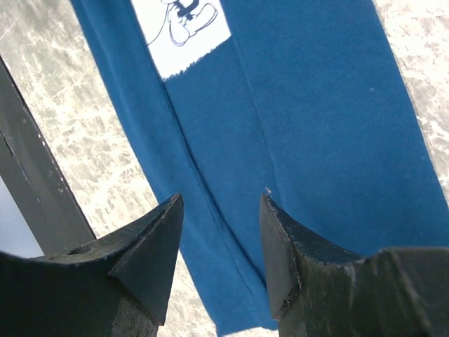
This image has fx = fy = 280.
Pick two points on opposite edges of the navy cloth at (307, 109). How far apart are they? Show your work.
Physical size ≈ 24.8 cm
Opposite edges: (146, 175), (398, 72)
Apparent size = √((398 - 146)² + (175 - 72)²) = 272 px
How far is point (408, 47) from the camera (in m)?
0.188
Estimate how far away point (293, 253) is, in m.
0.074
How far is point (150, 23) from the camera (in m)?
0.257
